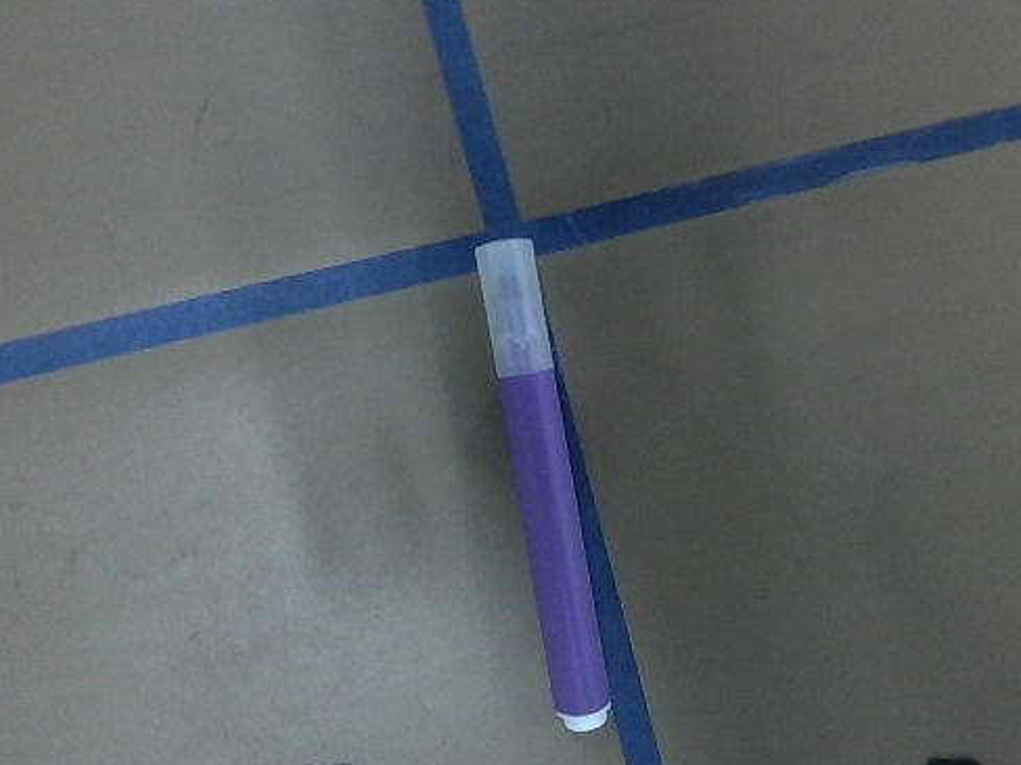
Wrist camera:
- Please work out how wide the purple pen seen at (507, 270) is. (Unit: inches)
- 0.6 inches.
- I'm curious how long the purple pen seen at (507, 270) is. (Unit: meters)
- 0.133 meters.
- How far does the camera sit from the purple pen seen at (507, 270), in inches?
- 10.1 inches.
